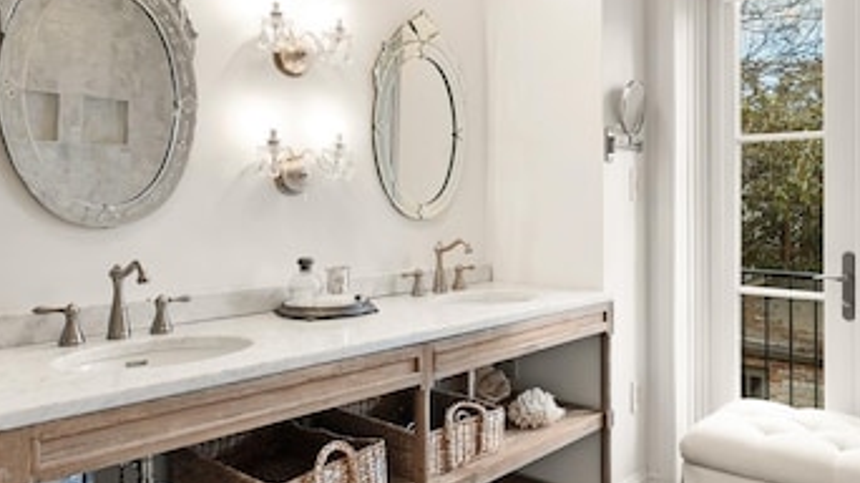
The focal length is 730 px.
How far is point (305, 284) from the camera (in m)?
2.185
